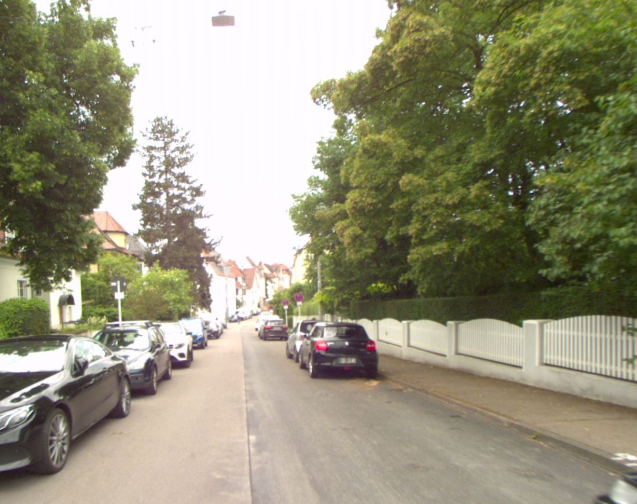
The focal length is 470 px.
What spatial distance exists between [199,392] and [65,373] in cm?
452

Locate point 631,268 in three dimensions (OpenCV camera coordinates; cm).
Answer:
(386, 29, 687)

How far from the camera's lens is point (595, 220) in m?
6.60

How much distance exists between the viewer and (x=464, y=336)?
1293 centimetres

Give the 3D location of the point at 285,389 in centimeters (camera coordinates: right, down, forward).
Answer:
(-84, 323, 1079)

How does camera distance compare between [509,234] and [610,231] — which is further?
[509,234]

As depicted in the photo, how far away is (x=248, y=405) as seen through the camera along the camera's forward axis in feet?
28.8

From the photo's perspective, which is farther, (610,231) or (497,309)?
(497,309)

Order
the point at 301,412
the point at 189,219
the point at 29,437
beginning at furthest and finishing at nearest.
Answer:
the point at 189,219, the point at 301,412, the point at 29,437

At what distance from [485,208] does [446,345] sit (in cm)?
519

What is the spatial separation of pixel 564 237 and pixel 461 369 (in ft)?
19.6

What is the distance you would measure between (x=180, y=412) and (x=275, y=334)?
25.9m

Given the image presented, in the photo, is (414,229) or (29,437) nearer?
(29,437)

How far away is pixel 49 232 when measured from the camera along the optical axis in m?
17.7

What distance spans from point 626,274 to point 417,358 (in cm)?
919

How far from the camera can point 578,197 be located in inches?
294

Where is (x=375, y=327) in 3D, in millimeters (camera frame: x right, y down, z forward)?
(2187, 3256, 20341)

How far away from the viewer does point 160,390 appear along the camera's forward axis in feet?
35.5

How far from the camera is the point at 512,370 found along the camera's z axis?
432 inches

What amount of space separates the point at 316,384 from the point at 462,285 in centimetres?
849

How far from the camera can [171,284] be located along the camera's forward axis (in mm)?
36477

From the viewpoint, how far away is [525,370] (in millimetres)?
10237

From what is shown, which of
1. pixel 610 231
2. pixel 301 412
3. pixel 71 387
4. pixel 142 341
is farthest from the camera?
pixel 142 341
